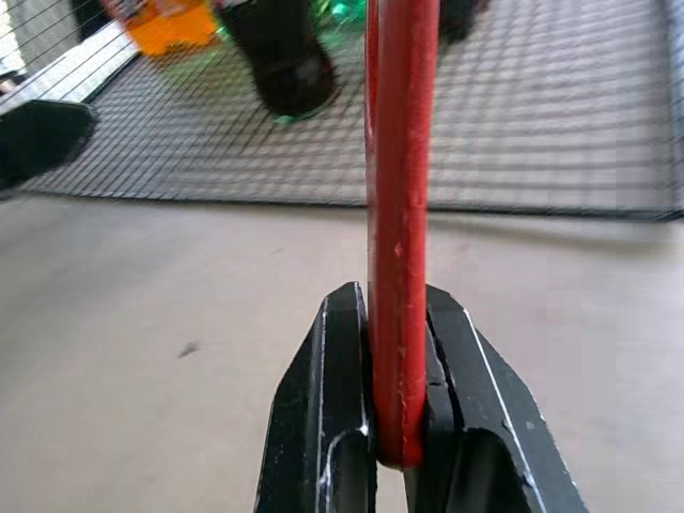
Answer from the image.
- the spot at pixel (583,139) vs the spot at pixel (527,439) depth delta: 131mm.
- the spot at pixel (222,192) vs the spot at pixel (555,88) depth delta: 36mm.
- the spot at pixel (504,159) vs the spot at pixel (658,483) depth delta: 88mm.
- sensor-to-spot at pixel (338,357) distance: 68mm.
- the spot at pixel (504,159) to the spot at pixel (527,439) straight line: 164mm.
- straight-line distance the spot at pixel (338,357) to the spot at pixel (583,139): 178mm.
